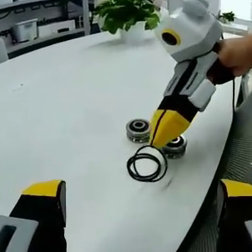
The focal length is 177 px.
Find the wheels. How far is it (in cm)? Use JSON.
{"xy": [138, 130], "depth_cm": 27.2}
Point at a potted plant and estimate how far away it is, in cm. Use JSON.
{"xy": [127, 12], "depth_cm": 82.5}
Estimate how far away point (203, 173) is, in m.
0.219
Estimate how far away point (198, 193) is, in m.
0.192
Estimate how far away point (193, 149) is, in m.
0.259
